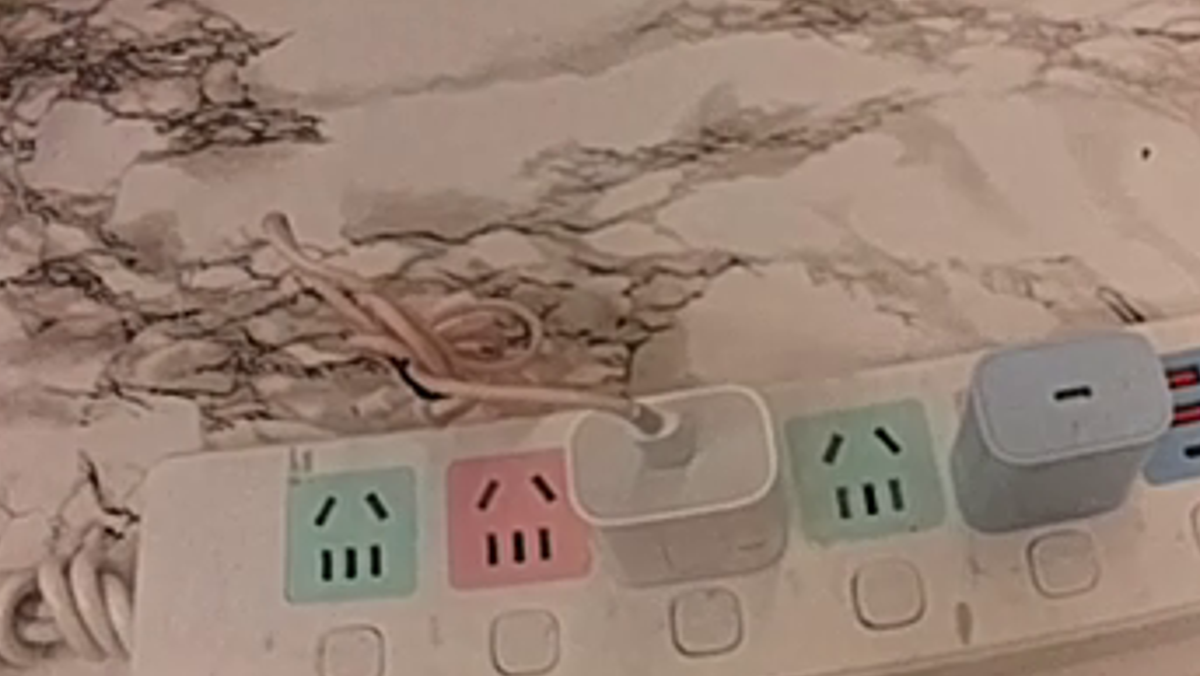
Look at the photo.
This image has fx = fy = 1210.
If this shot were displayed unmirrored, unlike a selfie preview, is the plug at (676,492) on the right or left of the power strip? right
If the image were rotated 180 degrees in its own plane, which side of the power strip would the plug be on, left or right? left
